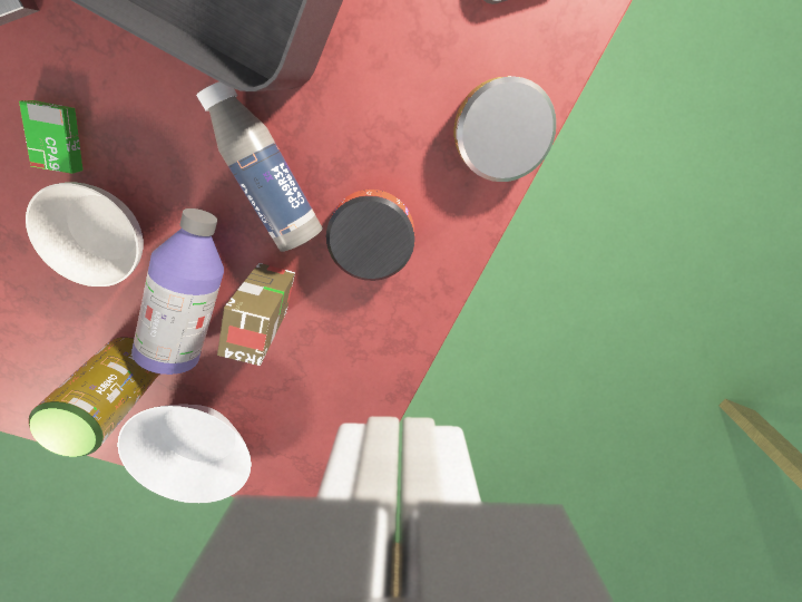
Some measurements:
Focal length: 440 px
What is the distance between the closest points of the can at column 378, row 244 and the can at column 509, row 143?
69 millimeters.
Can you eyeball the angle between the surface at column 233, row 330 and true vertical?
90°.
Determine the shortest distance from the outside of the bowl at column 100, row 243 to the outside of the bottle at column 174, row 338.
13 millimeters.
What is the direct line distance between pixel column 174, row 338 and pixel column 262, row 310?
116 millimeters.
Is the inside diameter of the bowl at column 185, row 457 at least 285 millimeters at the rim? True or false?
False.
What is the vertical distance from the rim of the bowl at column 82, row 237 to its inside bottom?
30 millimeters.
